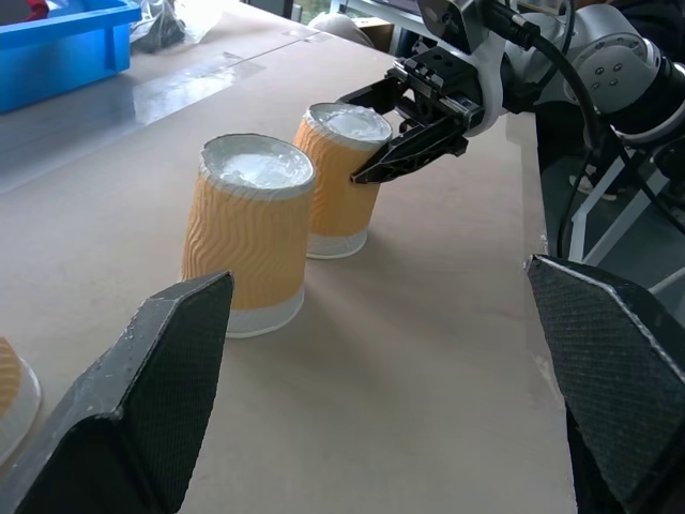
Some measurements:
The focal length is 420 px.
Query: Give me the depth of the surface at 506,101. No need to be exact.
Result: 31 cm
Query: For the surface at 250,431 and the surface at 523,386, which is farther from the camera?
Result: The surface at 523,386
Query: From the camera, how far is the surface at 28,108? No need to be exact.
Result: 34 cm
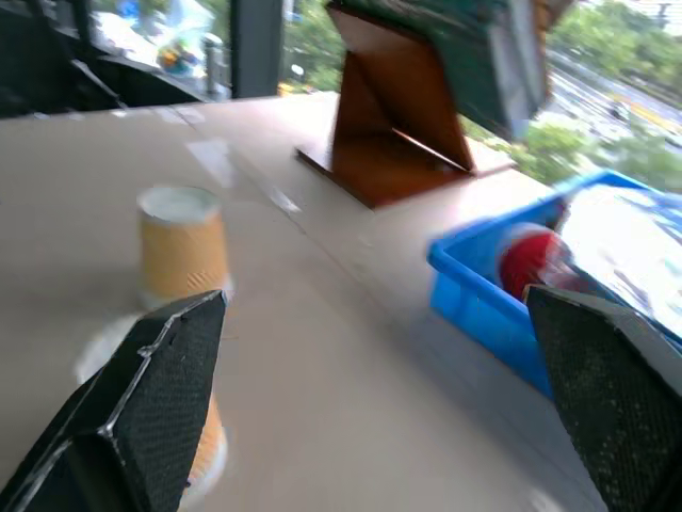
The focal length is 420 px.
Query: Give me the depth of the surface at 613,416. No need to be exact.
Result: 7 cm
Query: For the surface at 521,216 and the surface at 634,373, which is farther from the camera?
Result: The surface at 521,216
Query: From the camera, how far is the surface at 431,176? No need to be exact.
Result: 56 cm
